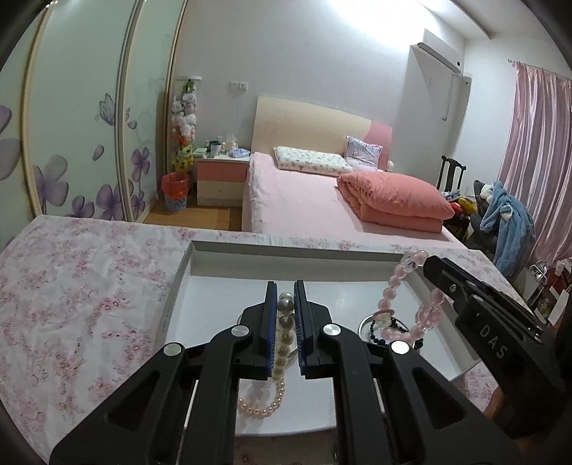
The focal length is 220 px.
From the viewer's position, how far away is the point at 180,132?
1.66 m

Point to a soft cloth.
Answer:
(72, 286)

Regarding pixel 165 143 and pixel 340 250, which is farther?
pixel 165 143

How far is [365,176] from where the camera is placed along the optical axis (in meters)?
1.25

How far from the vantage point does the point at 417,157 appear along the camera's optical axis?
232.5 cm

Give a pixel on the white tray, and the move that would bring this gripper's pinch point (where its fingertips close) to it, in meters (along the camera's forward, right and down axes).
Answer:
[186, 283], offset (0.097, -0.111, 0.022)

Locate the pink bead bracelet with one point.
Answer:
(411, 297)

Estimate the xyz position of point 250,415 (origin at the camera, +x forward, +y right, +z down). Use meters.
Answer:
(0.126, -0.027, 0.142)

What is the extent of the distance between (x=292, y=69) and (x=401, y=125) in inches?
54.52

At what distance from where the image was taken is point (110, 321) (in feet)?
0.53

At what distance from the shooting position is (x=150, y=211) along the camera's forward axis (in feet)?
5.59

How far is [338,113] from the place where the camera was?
1.91 metres

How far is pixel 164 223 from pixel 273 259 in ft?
5.38

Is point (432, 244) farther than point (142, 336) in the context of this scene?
Yes

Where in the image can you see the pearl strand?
[284,333]

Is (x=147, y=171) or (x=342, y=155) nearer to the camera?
(x=147, y=171)

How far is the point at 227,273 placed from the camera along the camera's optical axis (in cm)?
25.9

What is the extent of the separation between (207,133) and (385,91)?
193.2 centimetres

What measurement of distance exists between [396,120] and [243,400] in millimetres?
2717

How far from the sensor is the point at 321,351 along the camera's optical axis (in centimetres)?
7.1

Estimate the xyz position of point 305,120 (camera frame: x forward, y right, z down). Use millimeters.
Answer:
(1910, 192, -1069)
